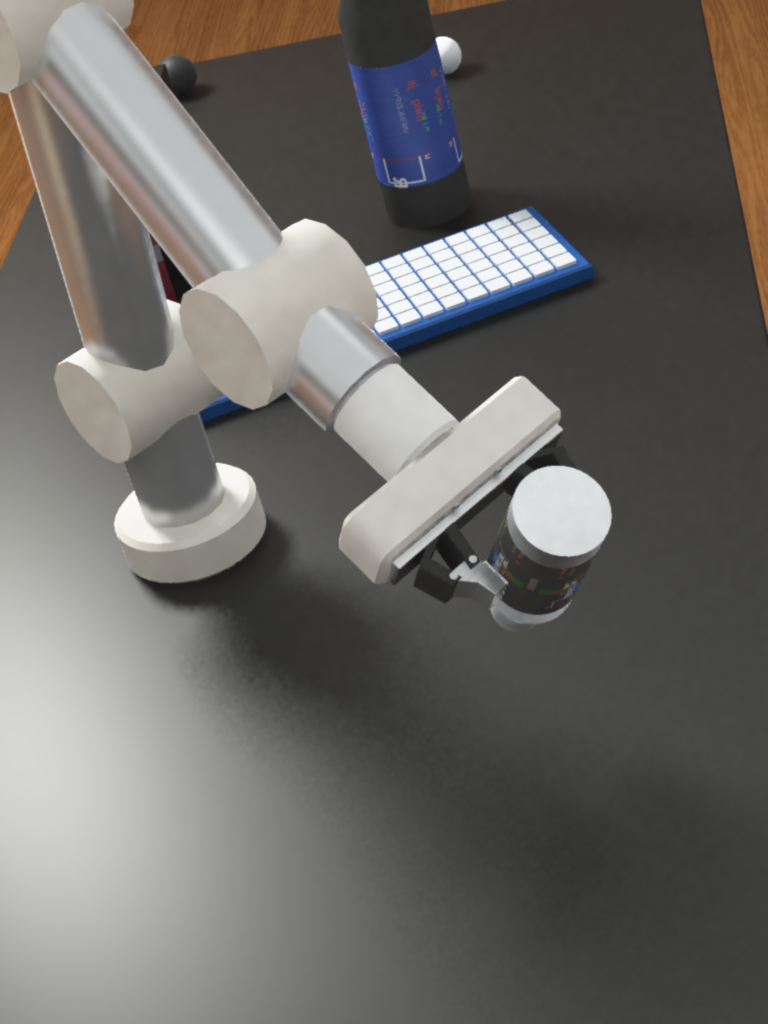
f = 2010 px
The scene depth at the spot at pixel <421, 882> is 1099 mm.
Of the spot at pixel <63, 28> and the ball @ <180, 73>, the one in front from the camera's view is the spot at pixel <63, 28>.
From where the picture was taken, the bottle @ <547, 544> is about 1042 mm away.
The camera sees the spot at pixel <693, 525> at a depth of 1304 mm.
The spot at pixel <57, 496> sits 1514 mm from the camera.
Comparing the spot at pixel <377, 867> with the spot at pixel <58, 284>, the nearer to the camera is the spot at pixel <377, 867>.
The camera sees the spot at pixel <168, 197> at a depth of 1135 mm.
The vector from the ball @ <180, 73> to the bottle @ <547, 544> has a length of 1178 mm.
